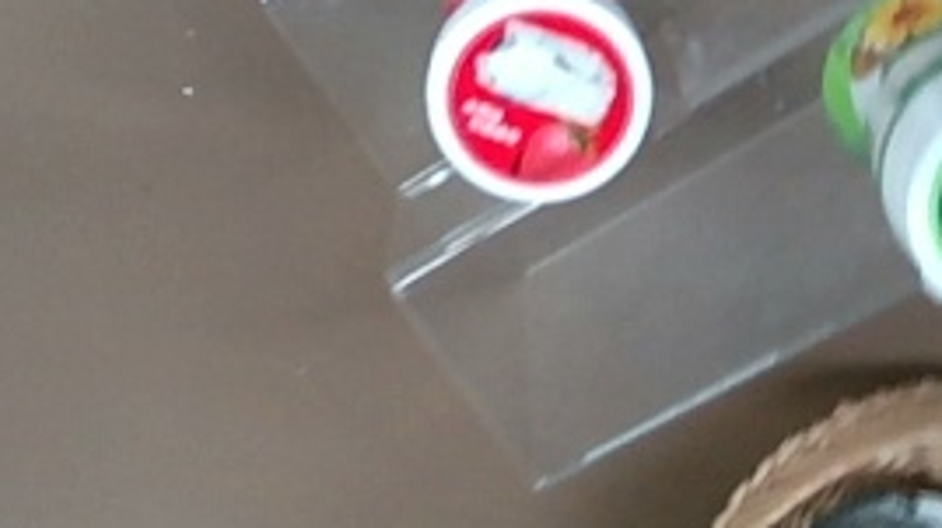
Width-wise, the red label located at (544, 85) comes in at 0.043 m.
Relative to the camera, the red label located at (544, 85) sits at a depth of 0.326 m.
